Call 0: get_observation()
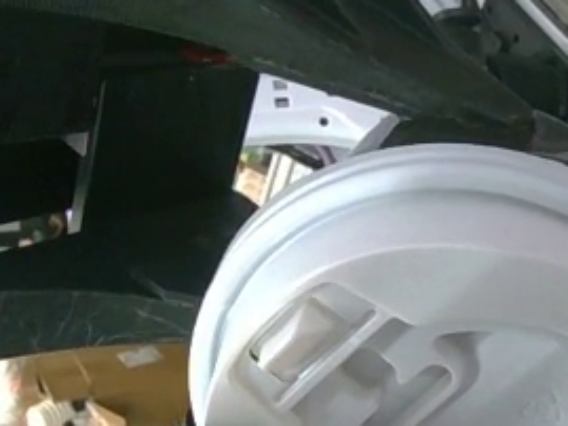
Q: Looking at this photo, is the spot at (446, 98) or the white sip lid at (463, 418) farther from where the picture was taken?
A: Farther: the spot at (446, 98)
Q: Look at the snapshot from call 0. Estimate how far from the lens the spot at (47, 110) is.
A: Approximately 8 inches.
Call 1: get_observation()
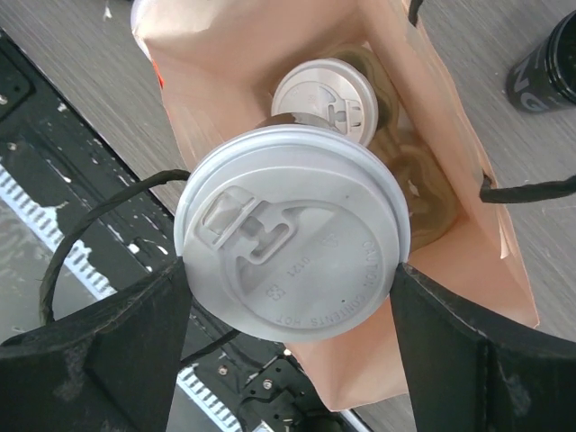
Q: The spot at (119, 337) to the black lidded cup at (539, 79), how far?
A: The distance is about 16 inches.
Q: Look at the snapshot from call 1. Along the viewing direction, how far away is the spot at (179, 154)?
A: 18 inches or so.
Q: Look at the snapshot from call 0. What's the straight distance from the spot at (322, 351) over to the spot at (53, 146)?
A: Roughly 5 inches in a straight line.
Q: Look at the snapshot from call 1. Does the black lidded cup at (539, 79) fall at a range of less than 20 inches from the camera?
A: yes
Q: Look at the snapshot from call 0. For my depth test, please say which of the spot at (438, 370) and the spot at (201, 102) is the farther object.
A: That's the spot at (201, 102).
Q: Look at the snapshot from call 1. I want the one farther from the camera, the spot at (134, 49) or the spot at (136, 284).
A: The spot at (134, 49) is deeper.
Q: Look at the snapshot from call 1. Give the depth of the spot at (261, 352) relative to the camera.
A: About 18 inches from the camera.
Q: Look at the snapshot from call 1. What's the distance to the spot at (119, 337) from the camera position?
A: Close to 3 inches.
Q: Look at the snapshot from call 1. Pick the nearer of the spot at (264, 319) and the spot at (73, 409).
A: The spot at (73, 409) is closer.
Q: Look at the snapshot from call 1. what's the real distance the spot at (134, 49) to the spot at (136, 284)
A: Somewhere around 16 inches.
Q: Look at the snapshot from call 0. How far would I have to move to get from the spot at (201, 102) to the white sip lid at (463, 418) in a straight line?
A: About 5 inches, straight-line.
